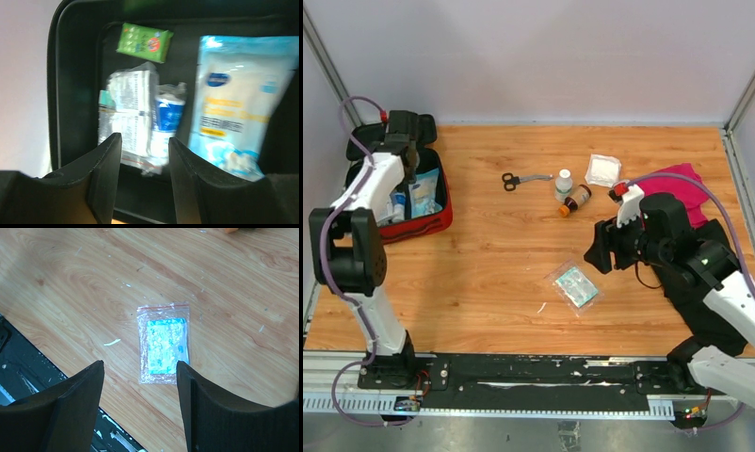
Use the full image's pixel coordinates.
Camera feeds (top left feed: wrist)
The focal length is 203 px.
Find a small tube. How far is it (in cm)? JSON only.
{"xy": [167, 121], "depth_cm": 22.7}
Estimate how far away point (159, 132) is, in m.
0.232
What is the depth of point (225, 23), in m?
0.216
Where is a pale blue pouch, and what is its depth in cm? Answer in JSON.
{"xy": [233, 102], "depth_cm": 21.0}
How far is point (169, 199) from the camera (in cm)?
22.7
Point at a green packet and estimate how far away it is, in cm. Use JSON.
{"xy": [144, 41], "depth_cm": 23.2}
